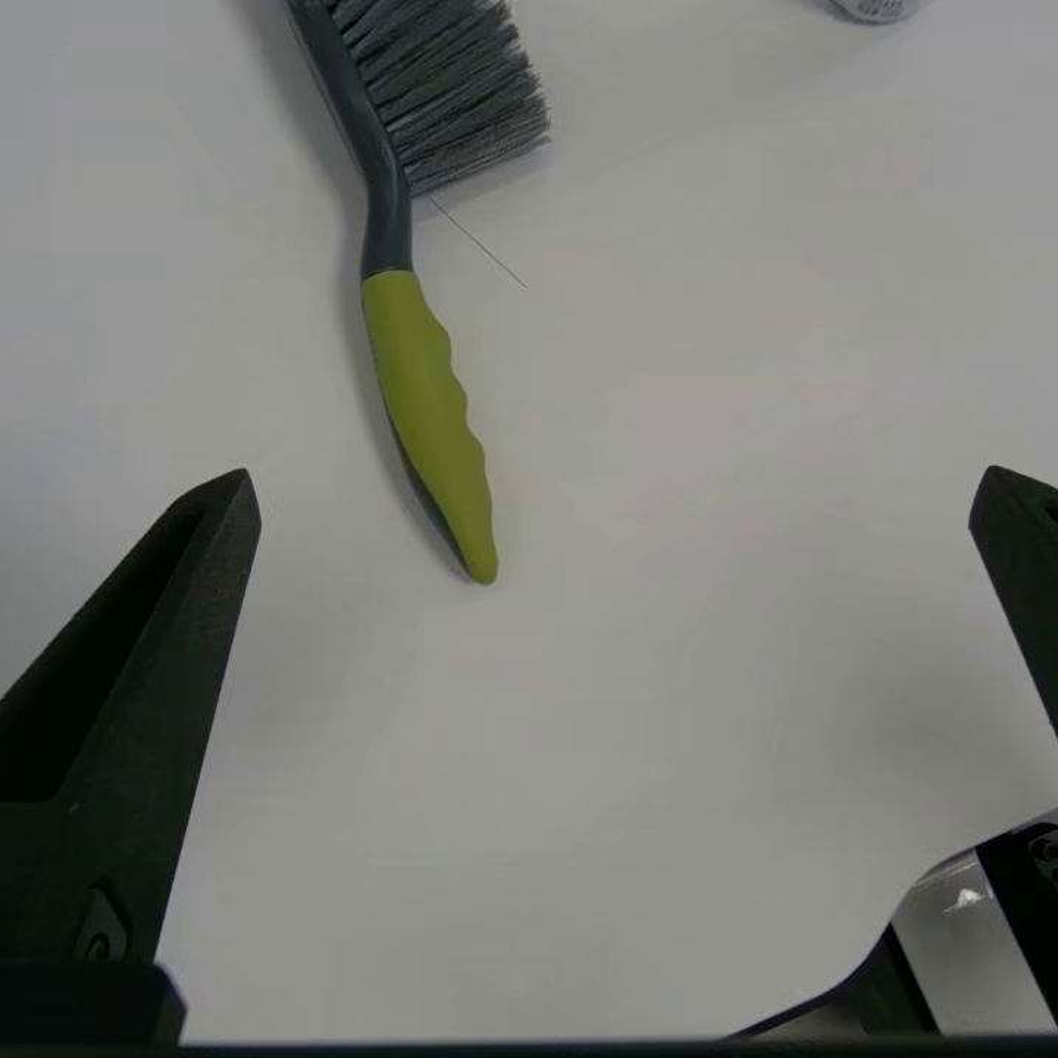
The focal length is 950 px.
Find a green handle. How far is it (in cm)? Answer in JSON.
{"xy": [407, 335], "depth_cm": 33.5}
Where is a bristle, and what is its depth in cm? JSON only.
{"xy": [454, 90], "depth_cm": 34.7}
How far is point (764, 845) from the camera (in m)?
0.340
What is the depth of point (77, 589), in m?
0.355
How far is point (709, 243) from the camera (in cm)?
37.2
